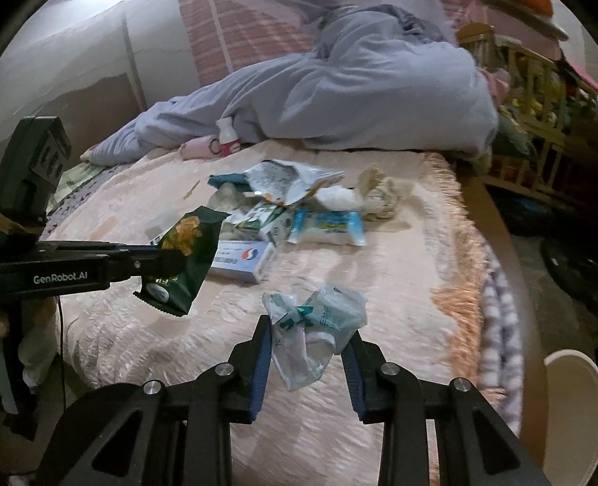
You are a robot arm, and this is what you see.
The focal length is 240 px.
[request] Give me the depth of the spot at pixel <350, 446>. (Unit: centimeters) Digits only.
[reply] 11.0
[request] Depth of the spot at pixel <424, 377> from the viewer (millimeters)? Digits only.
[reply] 135
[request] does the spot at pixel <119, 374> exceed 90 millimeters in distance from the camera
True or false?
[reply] true
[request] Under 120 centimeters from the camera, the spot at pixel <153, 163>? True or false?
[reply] true
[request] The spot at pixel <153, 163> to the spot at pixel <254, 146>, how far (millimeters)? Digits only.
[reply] 395
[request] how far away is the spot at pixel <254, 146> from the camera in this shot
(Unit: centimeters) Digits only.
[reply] 51.7
